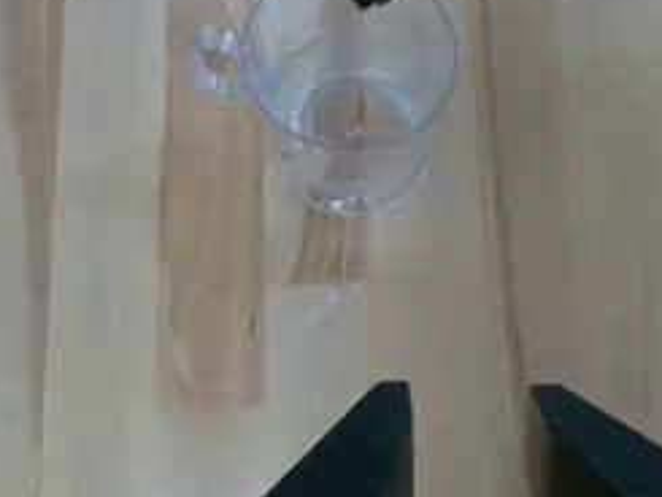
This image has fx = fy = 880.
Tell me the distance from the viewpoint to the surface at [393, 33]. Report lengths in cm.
around 38.5 centimeters
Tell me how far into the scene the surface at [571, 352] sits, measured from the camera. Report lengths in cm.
around 34.5 centimeters
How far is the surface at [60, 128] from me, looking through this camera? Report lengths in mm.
around 380 millimeters
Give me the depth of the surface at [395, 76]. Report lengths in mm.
around 380 millimeters
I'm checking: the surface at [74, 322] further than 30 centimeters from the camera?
yes
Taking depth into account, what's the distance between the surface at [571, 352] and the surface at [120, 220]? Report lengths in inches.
around 7.5 inches
